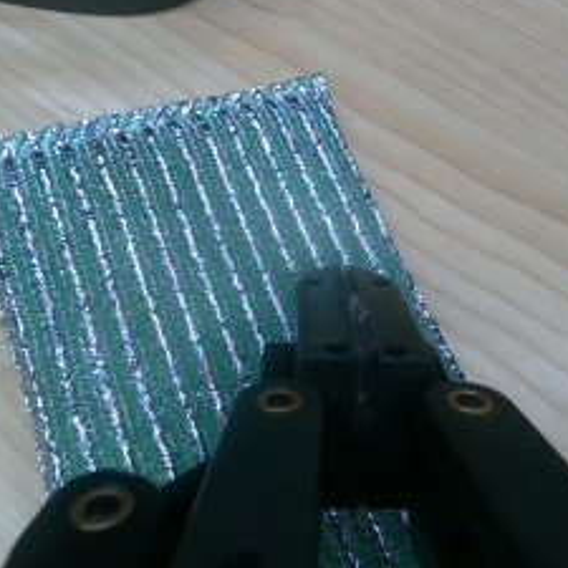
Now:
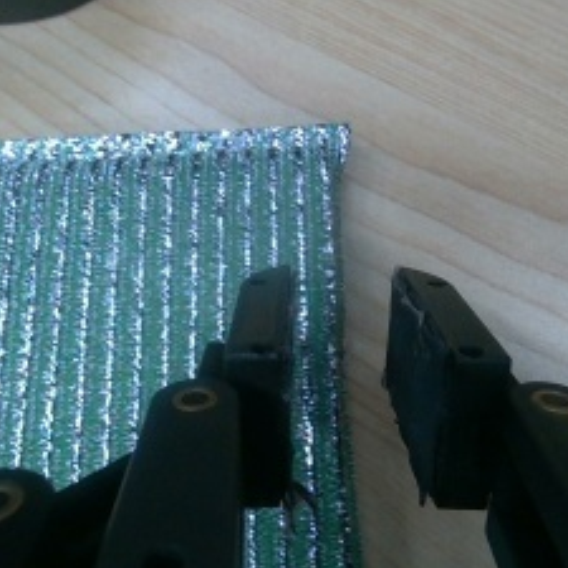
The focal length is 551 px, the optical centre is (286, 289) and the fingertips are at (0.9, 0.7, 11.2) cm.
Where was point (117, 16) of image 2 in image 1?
[206, 24]
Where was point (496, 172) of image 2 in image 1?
[564, 203]
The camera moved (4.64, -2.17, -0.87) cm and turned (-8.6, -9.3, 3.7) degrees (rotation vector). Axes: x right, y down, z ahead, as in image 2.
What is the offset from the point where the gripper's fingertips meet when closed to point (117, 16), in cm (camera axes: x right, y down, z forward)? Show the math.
Same point in image 1: (206, 24)
Lens distortion: small
Corrected for the turn = (206, 24) rotated by (8.6, 9.3, -3.7) degrees = (272, -79)
Disparity in x = 272 - 117 = 155 px
Pixels from centre = 272 - 286 = -14 px
Depth = (focal length * move right - pixels from centre * move ahead) / disparity = (551 * 4.64 - (-14) * (-0.87)) / 155 = (2556.64 - 12.18) / 155 = 2544.46 / 155 = 16.4 cm
Right of the camera = (x - centre x) * depth / focal length = (117 - 286) * 16.4 / 551 = -5.0 cm
Down from the camera = (y - centre y) * depth / focal length = (16 - 289) * 16.4 / 551 = -8.1 cm
From the fingertips = (right, down, depth) - fingertips = (-5.0, -8.1, 16.4) - (0.9, 0.7, 11.2) = (-5.9, -8.8, 5.2) cm
Would closing now pinch that exact spot? no
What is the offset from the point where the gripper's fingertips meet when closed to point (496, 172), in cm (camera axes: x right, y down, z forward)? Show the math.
Same point in image 1: (564, 203)
Lens distortion: small
Corrected for the turn = (564, 203) rotated by (8.6, 9.3, -3.7) degrees = (692, 77)
Disparity in x = 692 - 496 = 196 px
Pixels from centre = 692 - 286 = 406 px
Depth = (focal length * move right - pixels from centre * move ahead) / disparity = (551 * 4.64 - 406 * (-0.87)) / 196 = (2556.64 - (-353.22)) / 196 = 2909.86 / 196 = 14.8 cm
Right of the camera = (x - centre x) * depth / focal length = (496 - 286) * 14.8 / 551 = 5.6 cm
Down from the camera = (y - centre y) * depth / focal length = (172 - 289) * 14.8 / 551 = -3.1 cm
From the fingertips = (right, down, depth) - fingertips = (5.6, -3.1, 14.8) - (0.9, 0.7, 11.2) = (4.7, -3.8, 3.6) cm
Would closing now pinch that exact spot? no
